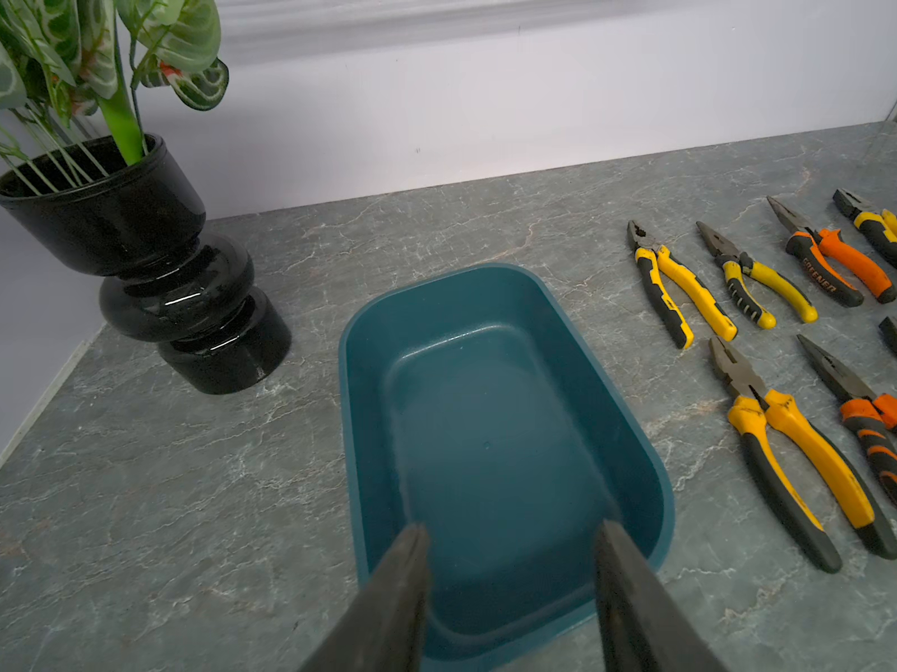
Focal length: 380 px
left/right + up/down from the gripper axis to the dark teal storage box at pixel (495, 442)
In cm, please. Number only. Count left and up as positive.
[0.5, -11.5]
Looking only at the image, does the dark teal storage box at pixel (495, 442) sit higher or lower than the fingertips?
Higher
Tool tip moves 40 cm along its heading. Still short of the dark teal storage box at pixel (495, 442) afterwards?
No
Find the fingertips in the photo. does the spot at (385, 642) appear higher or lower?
Lower
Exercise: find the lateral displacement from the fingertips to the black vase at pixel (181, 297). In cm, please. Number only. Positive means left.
24.1
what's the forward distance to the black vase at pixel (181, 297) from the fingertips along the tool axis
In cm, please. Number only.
20.1
